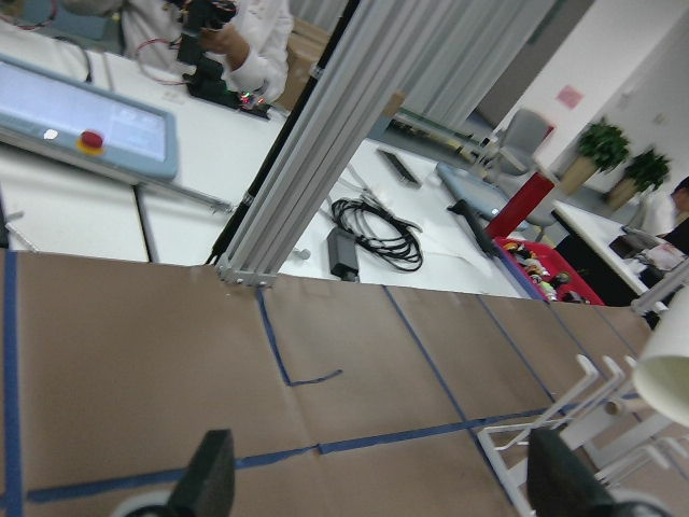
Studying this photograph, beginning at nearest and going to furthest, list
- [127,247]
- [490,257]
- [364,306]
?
[127,247] < [364,306] < [490,257]

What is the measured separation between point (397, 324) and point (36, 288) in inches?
17.62

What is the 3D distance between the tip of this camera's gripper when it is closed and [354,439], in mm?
386

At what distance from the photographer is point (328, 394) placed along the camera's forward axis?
21.62 inches

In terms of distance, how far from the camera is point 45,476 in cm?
34.9

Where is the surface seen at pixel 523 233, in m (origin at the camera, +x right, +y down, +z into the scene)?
(0.533, -0.083, 1.507)

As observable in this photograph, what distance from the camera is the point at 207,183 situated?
85.4 centimetres

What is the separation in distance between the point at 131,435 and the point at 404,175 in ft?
3.58

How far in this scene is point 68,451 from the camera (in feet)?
1.21

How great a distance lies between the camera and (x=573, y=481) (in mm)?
117

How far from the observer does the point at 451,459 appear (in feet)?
1.90

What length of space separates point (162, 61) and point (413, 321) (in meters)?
0.84

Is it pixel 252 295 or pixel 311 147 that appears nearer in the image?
pixel 311 147

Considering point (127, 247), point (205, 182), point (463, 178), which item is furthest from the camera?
point (463, 178)

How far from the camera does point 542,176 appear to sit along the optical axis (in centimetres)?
129.2

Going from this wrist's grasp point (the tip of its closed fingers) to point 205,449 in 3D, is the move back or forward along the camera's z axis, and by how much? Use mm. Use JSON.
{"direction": "back", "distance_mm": 30}

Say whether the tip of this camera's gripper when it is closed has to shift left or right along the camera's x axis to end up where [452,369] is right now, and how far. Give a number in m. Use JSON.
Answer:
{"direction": "right", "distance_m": 0.137}

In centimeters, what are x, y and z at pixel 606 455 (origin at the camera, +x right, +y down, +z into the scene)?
(36.7, 27.5, 70.5)

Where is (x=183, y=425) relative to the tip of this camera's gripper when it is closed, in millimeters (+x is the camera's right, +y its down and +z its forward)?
(-154, 85, 271)

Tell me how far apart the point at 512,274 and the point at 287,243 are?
841 millimetres

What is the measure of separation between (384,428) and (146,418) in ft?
0.85

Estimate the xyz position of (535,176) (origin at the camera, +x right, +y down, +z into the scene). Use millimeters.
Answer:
(491, -220, 1301)

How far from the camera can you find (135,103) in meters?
0.85

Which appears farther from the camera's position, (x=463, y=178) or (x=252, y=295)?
(x=463, y=178)

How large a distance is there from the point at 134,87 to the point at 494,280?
35.13 inches

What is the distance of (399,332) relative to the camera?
706mm

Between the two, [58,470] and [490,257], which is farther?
[490,257]
